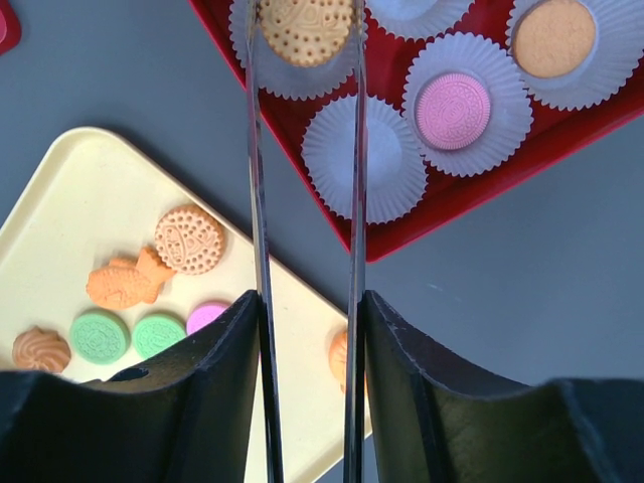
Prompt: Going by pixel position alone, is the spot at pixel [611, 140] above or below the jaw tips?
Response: In the image, the spot at pixel [611, 140] is above the jaw tips.

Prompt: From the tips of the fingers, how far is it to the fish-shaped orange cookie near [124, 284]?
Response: 18.3 cm in a straight line.

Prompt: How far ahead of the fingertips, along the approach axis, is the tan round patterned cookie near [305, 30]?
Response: Looks like 11.9 cm.

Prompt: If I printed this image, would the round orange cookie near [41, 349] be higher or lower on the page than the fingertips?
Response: In the image, the round orange cookie near [41, 349] appears lower than the fingertips.

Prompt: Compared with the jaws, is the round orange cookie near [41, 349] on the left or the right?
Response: Left, I think.

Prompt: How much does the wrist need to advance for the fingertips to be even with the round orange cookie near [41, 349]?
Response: It's 5.1 cm.

